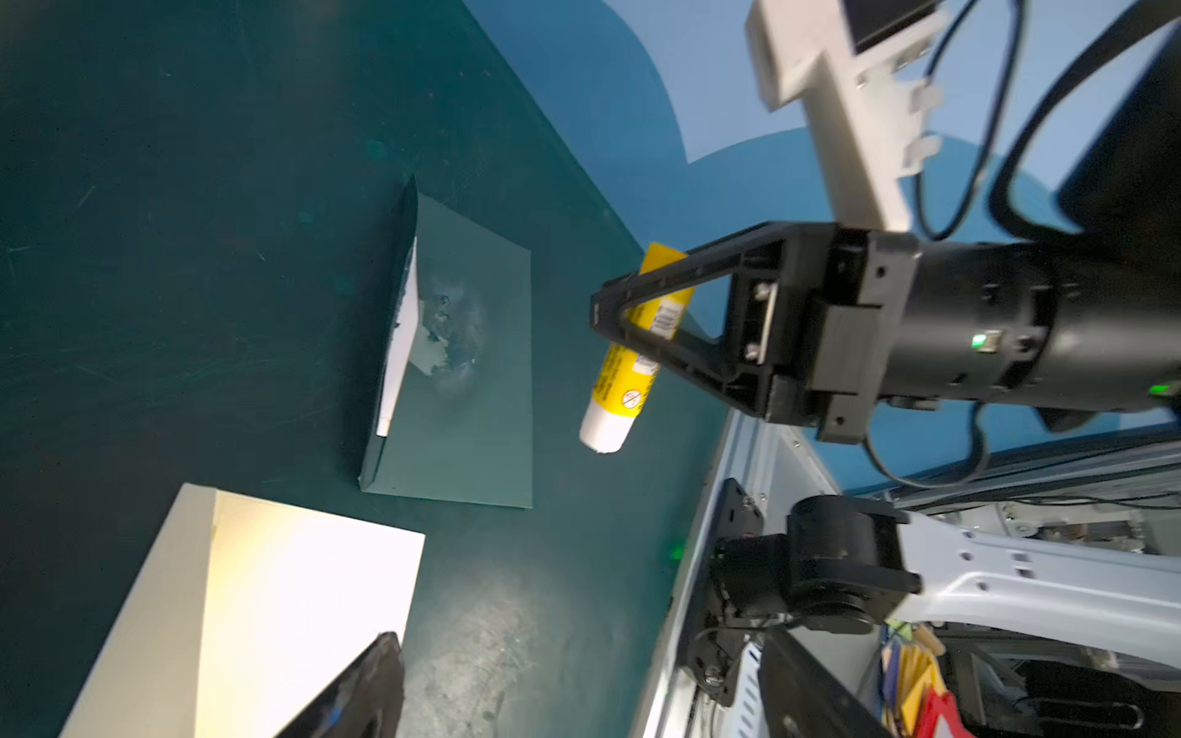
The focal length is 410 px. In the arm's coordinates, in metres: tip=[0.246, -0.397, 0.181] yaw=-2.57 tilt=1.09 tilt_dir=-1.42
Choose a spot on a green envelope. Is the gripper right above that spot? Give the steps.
Green envelope: pixel (453, 449)
Going straight down, the gripper lands at: (381, 622)
Gap right in the picture ≈ 0.023 m
Gap up in the picture ≈ 0.091 m
Picture right, in the arm's axes = (cos(yaw), sin(yaw)) = (cos(-2.57), sin(-2.57)) = (-0.841, -0.541)
Picture up, in the arm's axes = (-sin(yaw), cos(yaw)) = (0.541, -0.841)
Move = gap right · picture right + gap up · picture up = 0.023 · (-0.841, -0.541) + 0.091 · (0.541, -0.841) = (0.030, -0.089) m
New position = tip + move = (0.246, -0.397) + (0.030, -0.089) = (0.276, -0.486) m
Length of the move = √(0.030² + (-0.089)²) = 0.094 m
Lined up (within 0.02 m)? 0.094 ≥ 0.02, so no
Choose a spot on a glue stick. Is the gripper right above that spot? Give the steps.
Glue stick: pixel (629, 370)
Going straight down, the gripper lands at: (381, 622)
Gap right in the picture ≈ 0.050 m
Gap up in the picture ≈ 0.095 m
Picture right, in the arm's axes = (cos(yaw), sin(yaw)) = (cos(-2.57), sin(-2.57)) = (-0.841, -0.541)
Picture up, in the arm's axes = (-sin(yaw), cos(yaw)) = (0.541, -0.841)
Move = gap right · picture right + gap up · picture up = 0.050 · (-0.841, -0.541) + 0.095 · (0.541, -0.841) = (0.009, -0.107) m
New position = tip + move = (0.246, -0.397) + (0.009, -0.107) = (0.255, -0.504) m
Length of the move = √(0.009² + (-0.107)²) = 0.107 m
Lined up (within 0.02 m)? 0.107 ≥ 0.02, so no
